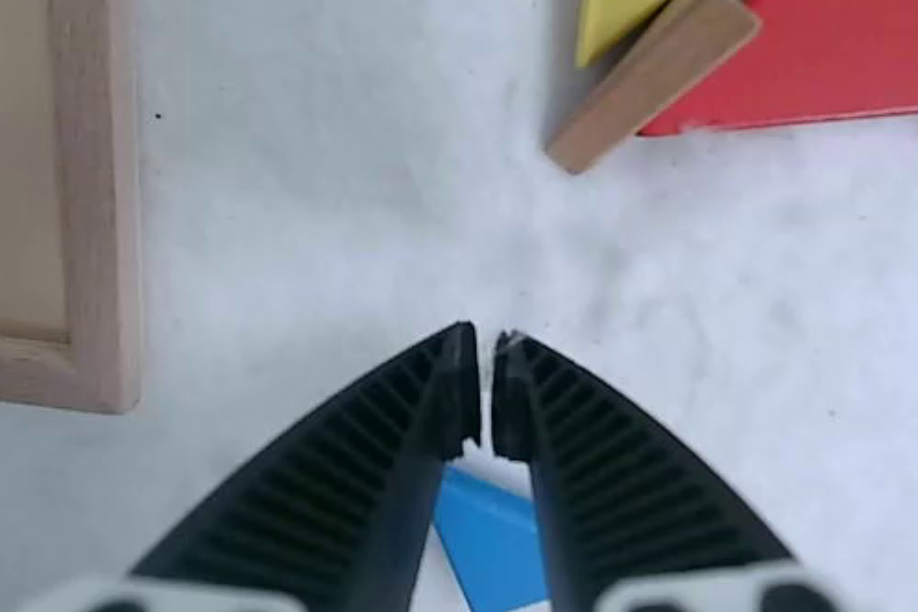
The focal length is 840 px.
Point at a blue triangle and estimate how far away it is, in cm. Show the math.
Location: (486, 526)
Edge pixels: (472, 477), (512, 608)
Apparent span = √((512 − 472)² + (608 − 477)²) = 137 px
Actual span ≈ 2.8 cm
Distance = focal length × actual span ÷ apparent span = 840 × 2.8 ÷ 137 = 17.2 cm
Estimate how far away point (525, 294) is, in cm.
15.8
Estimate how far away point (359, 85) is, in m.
0.147
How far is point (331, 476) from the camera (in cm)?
9.6
